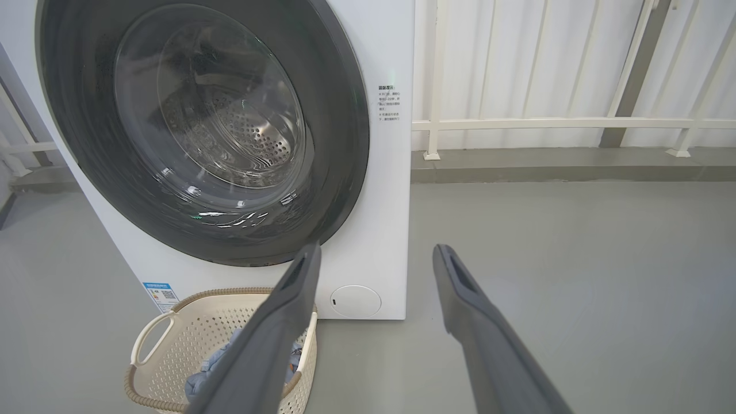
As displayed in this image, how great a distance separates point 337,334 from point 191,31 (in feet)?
1.909

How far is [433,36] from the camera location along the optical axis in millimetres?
1071

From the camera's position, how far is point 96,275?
0.824 m

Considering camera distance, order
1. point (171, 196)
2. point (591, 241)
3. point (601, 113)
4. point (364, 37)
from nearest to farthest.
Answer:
point (364, 37) < point (171, 196) < point (591, 241) < point (601, 113)

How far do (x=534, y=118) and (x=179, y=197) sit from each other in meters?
1.252

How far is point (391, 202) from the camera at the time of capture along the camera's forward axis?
45.9 centimetres

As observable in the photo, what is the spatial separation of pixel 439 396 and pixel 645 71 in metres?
1.384

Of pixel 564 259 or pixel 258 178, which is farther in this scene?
pixel 564 259

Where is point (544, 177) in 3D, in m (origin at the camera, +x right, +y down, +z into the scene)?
(0.736, -0.124, 1.184)

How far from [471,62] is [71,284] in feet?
5.019

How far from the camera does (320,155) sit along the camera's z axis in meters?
0.406

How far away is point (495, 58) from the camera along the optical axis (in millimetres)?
1096

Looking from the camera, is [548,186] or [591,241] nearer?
[591,241]

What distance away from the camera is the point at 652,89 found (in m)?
1.077

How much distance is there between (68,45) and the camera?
1.129 ft

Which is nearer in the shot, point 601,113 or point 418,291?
point 418,291

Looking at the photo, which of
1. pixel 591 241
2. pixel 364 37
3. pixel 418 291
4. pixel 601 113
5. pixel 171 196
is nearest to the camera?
pixel 364 37

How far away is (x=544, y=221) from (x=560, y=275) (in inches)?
10.52

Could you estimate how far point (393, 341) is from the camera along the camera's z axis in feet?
1.930

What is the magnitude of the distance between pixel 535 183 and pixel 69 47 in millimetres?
1370

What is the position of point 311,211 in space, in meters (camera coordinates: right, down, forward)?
(-0.086, 0.007, 0.440)

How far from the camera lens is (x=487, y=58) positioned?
3.585 feet

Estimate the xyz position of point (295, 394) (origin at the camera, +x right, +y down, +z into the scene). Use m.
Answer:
(-0.103, 0.267, 0.404)
